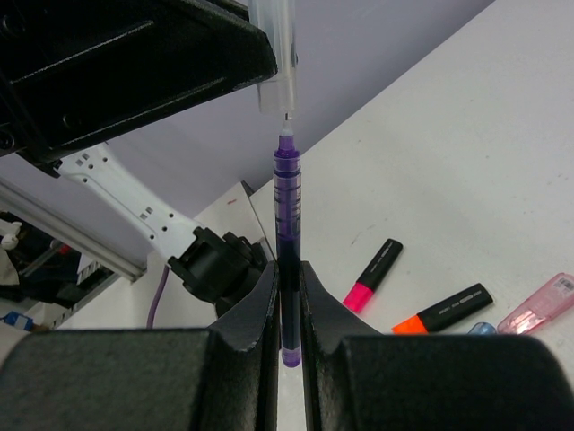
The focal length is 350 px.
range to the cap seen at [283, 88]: 0.10 m
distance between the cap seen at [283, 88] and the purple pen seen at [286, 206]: 0.04 m
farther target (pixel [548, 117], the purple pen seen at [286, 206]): pixel [548, 117]
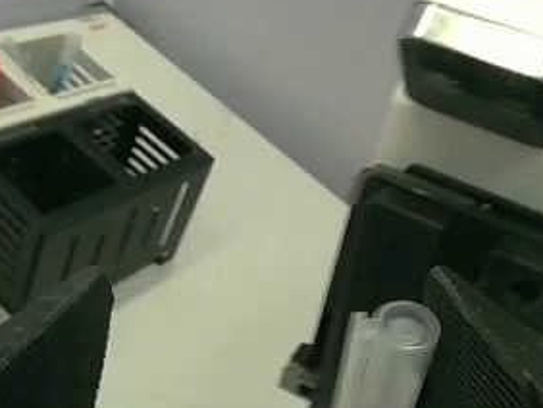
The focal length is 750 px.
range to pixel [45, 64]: 0.73 m
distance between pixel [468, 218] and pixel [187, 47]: 0.92 m
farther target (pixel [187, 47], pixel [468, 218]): pixel [187, 47]
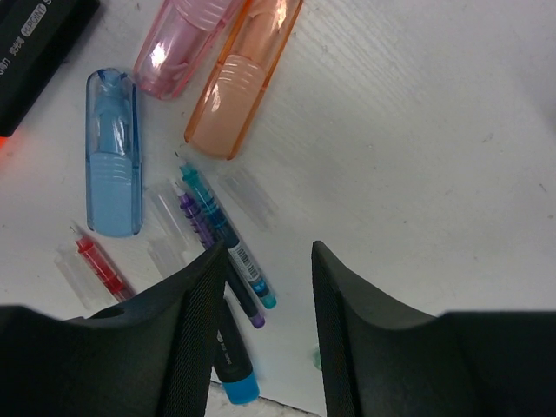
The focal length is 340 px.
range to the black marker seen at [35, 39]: 0.13 m
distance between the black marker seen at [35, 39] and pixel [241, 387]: 0.25 m
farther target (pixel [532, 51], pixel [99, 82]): pixel [532, 51]
